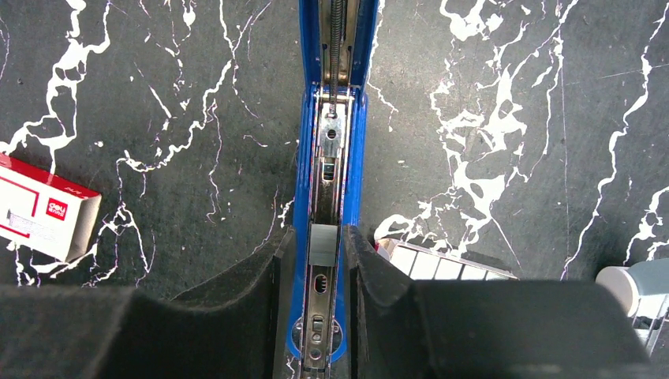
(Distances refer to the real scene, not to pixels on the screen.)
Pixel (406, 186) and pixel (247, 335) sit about 0.123 m from each other.
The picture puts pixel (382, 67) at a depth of 0.169 m.
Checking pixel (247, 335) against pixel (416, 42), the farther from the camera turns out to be pixel (416, 42).
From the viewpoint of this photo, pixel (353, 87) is 0.140 m away.
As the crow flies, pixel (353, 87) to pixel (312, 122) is 0.023 m.
